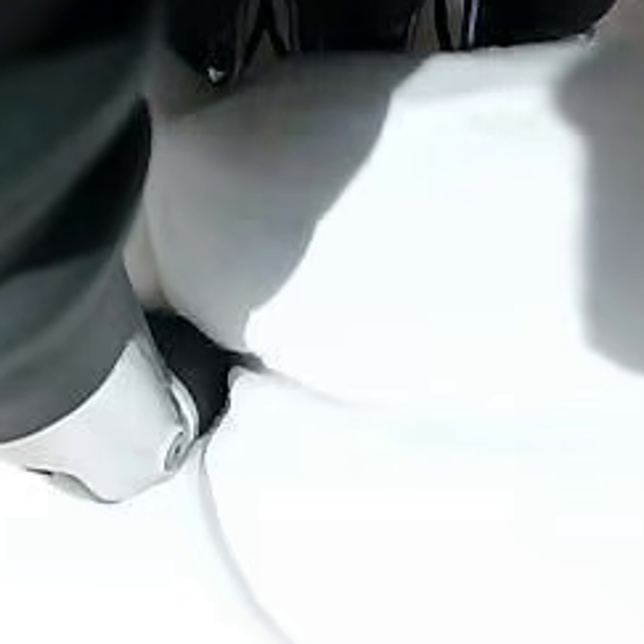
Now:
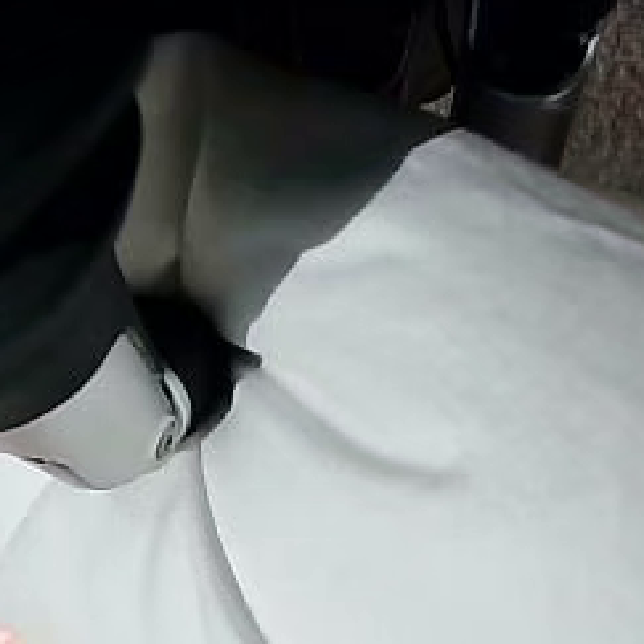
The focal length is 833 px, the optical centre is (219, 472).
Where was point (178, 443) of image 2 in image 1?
moved
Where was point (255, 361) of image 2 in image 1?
moved
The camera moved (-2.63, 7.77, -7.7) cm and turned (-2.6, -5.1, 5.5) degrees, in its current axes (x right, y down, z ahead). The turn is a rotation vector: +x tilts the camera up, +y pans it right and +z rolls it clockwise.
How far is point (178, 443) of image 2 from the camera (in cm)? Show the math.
Same point in image 1: it moved, so can't triangulate
Depth by eye ~ 10.3 cm
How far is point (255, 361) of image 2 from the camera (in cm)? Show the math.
Same point in image 1: it moved, so can't triangulate
Depth by eye ~ 10.4 cm
